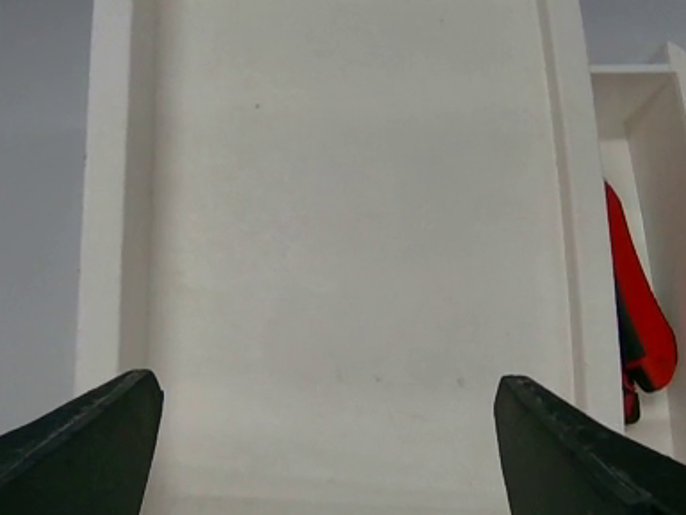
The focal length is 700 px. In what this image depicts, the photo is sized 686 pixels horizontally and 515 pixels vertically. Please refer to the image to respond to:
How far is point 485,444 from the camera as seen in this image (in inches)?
10.07

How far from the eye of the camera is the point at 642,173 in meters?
0.461

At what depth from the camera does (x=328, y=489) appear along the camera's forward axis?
0.249m

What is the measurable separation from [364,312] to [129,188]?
9.7 centimetres

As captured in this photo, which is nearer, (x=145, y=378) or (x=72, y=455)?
(x=72, y=455)

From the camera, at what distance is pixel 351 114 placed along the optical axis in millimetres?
290

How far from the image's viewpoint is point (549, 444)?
0.107 meters

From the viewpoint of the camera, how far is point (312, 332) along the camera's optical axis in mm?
265

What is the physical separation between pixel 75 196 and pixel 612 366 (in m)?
0.413

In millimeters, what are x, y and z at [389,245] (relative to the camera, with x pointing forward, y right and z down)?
(276, 18, -5)

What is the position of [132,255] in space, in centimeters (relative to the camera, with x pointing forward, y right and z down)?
(25.0, -7.5, 0.0)

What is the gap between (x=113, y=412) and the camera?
12.3cm

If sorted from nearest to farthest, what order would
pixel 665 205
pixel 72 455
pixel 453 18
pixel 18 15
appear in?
pixel 72 455
pixel 453 18
pixel 665 205
pixel 18 15

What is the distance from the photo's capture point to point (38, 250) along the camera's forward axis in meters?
0.516

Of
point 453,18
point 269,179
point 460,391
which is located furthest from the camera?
point 453,18

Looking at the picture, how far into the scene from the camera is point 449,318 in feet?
0.881

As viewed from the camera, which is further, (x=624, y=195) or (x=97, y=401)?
(x=624, y=195)

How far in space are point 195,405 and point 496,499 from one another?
0.116 metres

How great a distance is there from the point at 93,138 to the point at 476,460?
7.11 inches

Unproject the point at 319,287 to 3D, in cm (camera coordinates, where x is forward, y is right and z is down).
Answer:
(27.0, -0.9, 1.2)

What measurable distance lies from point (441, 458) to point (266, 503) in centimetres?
6.6

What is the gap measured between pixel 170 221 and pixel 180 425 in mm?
78

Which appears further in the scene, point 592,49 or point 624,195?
point 592,49
